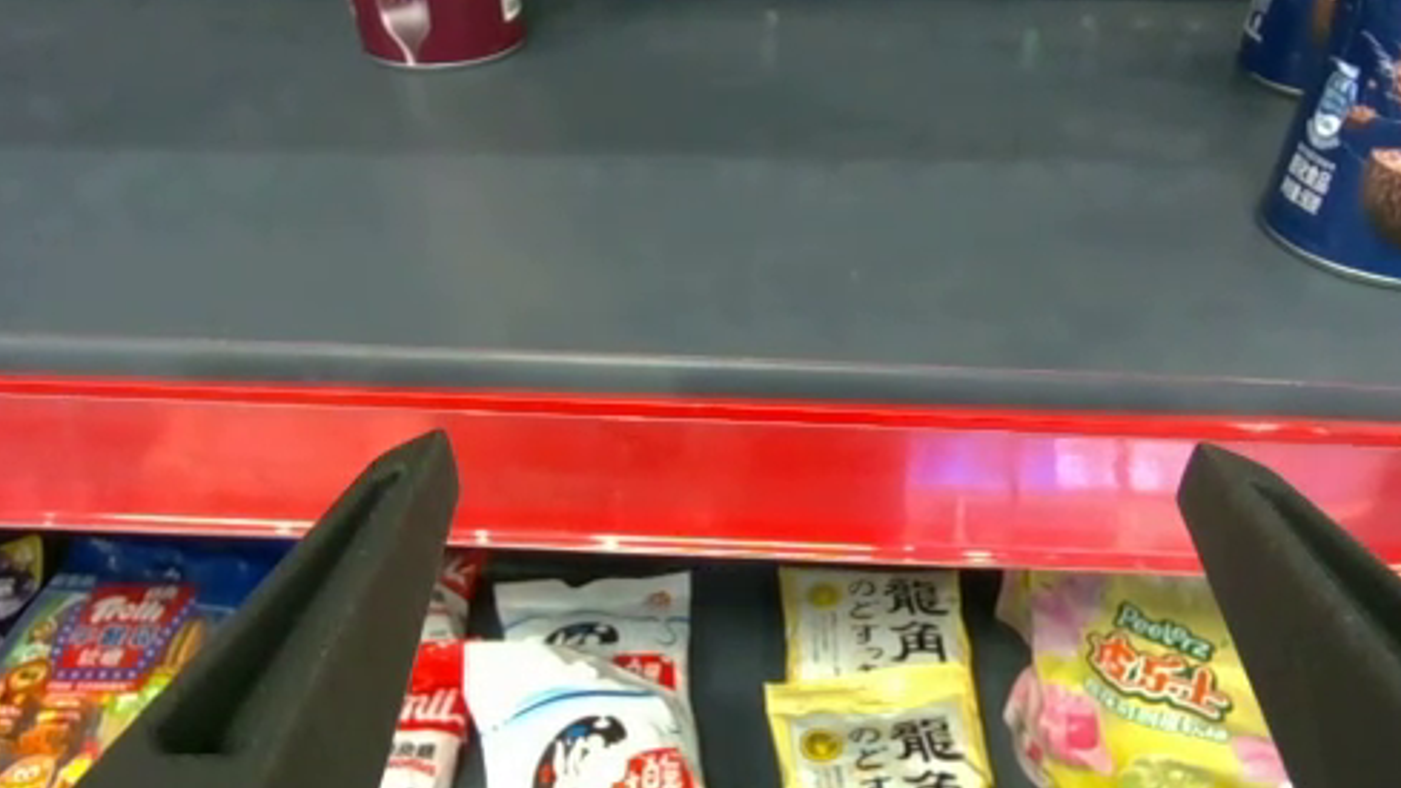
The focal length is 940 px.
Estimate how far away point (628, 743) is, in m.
0.458
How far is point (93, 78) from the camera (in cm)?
30.7
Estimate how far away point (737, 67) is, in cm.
31.3
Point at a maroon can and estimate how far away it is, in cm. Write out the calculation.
Position in the image: (434, 24)
Edges: (356, 24), (522, 24)
Apparent span = 522 - 356 = 166 px
True span ≈ 5.4 cm
Depth = focal length · true span / apparent span = 940 · 5.4 / 166 = 30.6 cm
